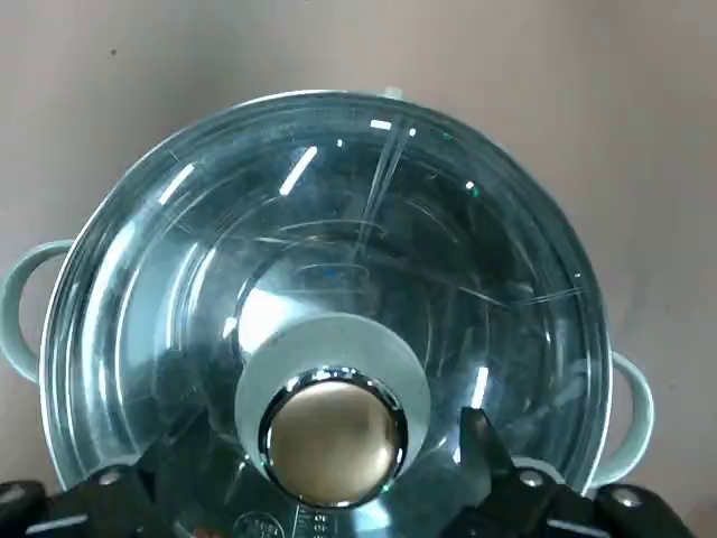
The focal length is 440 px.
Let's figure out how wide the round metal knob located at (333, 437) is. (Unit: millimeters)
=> Edge to edge, the round metal knob located at (333, 437) spans 38 millimeters.
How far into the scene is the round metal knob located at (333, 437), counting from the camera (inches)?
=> The round metal knob located at (333, 437) lies at roughly 5.0 inches from the camera.
